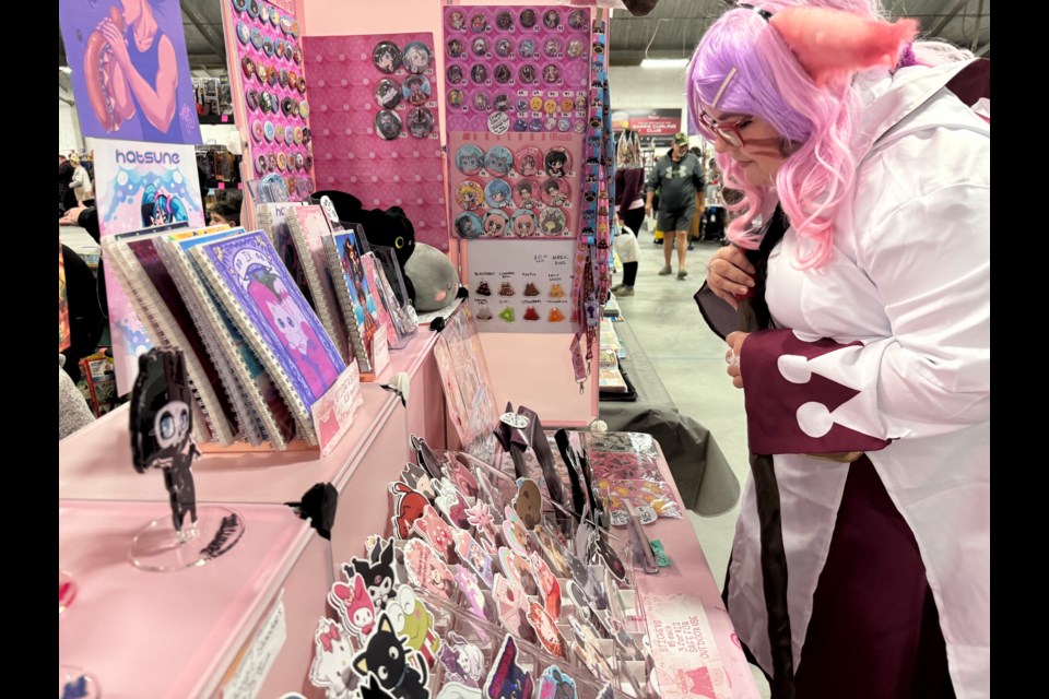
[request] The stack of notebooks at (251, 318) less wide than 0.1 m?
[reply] no
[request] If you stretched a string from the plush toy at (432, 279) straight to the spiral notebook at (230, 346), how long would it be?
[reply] 0.763 m
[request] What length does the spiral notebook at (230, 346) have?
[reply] 0.202 m
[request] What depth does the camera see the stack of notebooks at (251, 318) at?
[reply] 0.644 m
